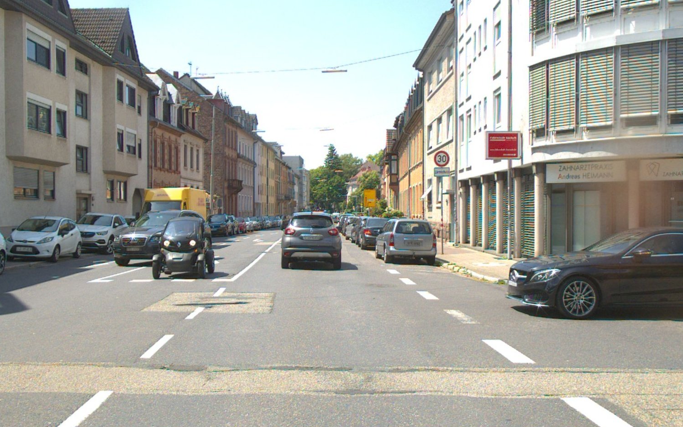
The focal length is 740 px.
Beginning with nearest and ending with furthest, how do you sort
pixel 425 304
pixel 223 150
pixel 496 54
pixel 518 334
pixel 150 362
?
pixel 150 362 → pixel 518 334 → pixel 425 304 → pixel 496 54 → pixel 223 150

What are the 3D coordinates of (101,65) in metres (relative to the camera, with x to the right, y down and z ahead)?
(-13.51, -7.92, 41.17)

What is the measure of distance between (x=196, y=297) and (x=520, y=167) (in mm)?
12916

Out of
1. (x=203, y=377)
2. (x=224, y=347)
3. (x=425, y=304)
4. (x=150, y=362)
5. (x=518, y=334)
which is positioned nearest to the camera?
(x=203, y=377)

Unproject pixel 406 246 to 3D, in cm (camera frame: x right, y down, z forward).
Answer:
(208, 101, 2390)

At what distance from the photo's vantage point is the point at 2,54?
29.6 meters

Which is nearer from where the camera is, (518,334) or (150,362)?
(150,362)

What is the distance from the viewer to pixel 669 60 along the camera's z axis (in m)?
17.7

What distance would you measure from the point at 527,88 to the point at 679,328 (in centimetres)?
1197

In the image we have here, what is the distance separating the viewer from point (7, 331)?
31.0ft

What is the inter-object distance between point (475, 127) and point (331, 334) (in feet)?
70.0

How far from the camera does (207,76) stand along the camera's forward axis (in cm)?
3895

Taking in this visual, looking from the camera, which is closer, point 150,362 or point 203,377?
point 203,377

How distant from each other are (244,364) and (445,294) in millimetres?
7669

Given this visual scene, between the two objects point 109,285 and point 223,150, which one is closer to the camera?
point 109,285

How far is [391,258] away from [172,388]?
1826 centimetres

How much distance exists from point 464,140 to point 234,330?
23.2 metres

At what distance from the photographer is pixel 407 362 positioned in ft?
25.4

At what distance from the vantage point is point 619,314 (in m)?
12.1

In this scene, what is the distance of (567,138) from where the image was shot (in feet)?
64.5

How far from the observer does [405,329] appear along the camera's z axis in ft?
32.9

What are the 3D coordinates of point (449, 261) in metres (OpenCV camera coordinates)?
(3.53, 1.49, 24.13)

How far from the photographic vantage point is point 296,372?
288 inches
